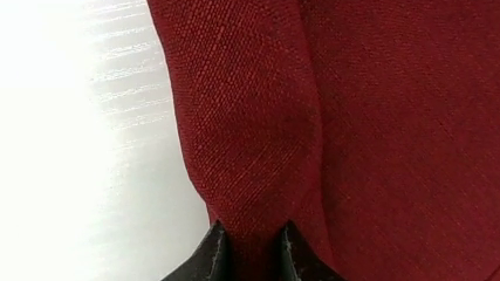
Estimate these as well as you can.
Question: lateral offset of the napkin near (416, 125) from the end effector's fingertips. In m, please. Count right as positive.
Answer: +0.060

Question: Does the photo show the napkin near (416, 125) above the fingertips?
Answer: yes

